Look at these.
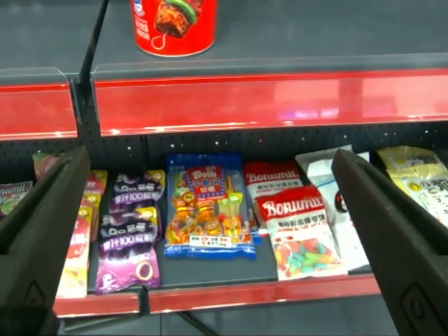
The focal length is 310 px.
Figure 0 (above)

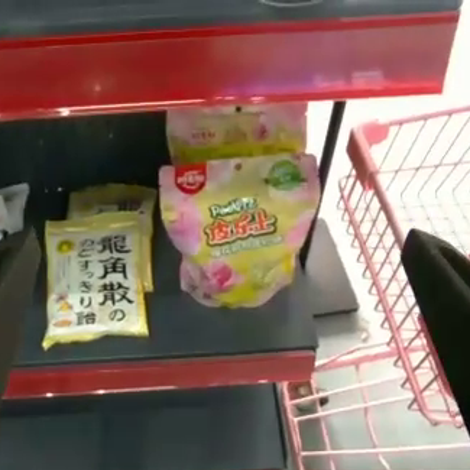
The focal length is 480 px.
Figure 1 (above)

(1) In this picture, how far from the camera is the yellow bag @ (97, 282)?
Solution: 62.5 centimeters
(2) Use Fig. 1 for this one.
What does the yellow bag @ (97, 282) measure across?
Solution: 12.0 centimeters
